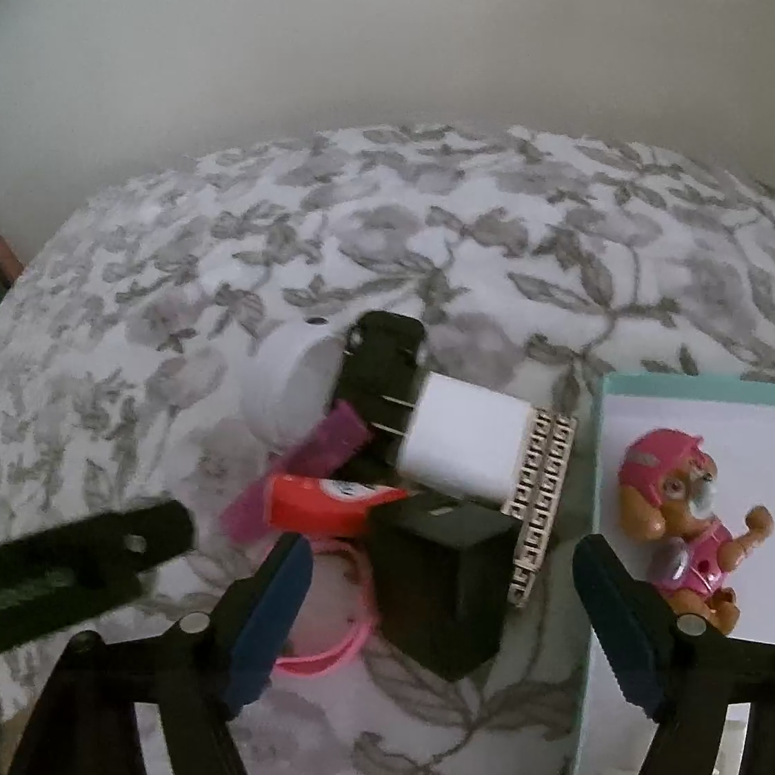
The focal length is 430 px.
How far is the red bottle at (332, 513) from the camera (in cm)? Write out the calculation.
Real size: about 2.0 cm
Endpoints: (330, 538), (337, 481)
Apparent size = sqrt((337 - 330)^2 + (538 - 481)^2) = 57 px
Distance from the camera = focal length * real size / apparent size = 430 * 2.0 / 57 = 15.1 cm
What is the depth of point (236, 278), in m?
0.255
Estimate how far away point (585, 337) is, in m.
0.195
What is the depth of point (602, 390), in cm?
14.7
